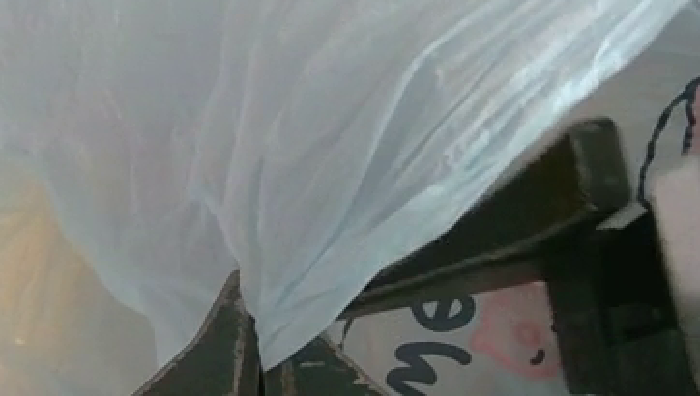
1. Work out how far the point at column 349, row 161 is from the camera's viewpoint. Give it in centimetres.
Around 12.3 centimetres
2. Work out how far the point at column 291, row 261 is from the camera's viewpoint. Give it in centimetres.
Around 12.3 centimetres
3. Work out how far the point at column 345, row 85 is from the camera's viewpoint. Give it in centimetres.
Around 12.8 centimetres
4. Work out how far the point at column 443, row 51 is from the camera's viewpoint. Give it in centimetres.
Around 12.3 centimetres
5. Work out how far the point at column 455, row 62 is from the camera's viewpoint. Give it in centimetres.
Around 12.2 centimetres
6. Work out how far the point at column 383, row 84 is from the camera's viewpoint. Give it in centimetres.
Around 12.4 centimetres
